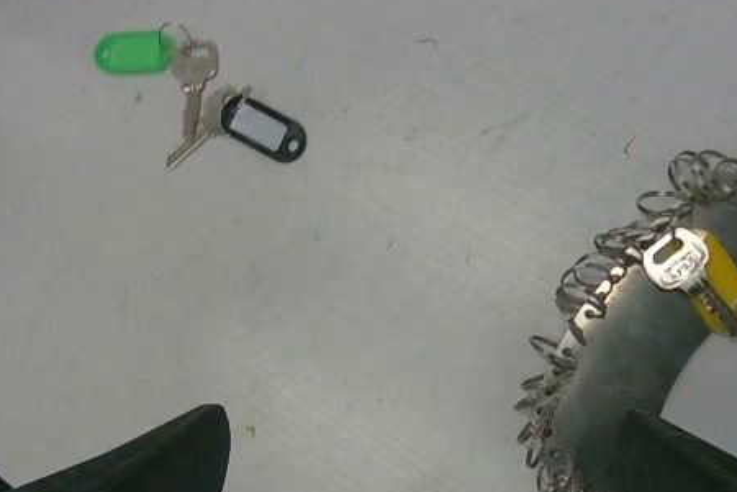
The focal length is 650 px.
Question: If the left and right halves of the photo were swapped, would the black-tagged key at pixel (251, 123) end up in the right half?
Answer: yes

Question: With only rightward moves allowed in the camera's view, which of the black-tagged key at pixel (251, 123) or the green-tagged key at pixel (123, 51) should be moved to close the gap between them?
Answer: the green-tagged key

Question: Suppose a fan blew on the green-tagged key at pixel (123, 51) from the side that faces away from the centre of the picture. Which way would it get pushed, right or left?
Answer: right

